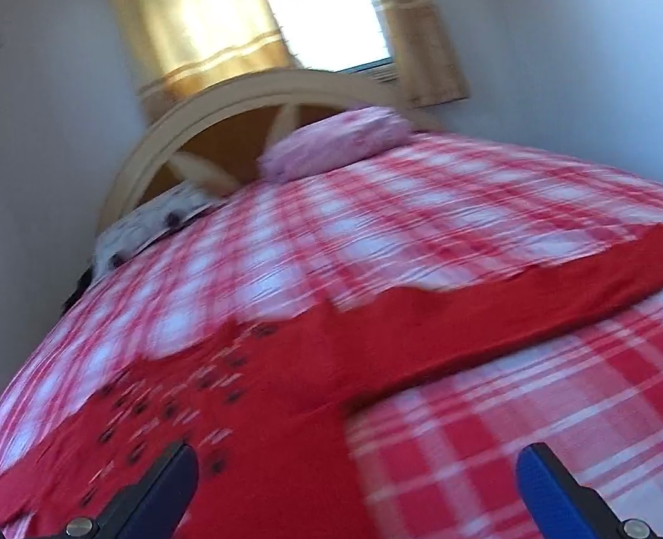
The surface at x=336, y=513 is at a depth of 17.0 centimetres.
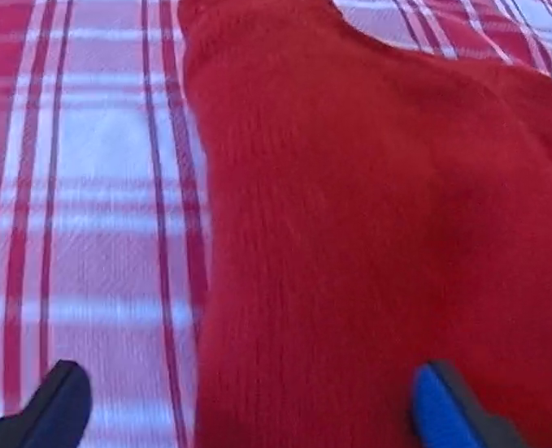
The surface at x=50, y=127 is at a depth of 18.8 centimetres.
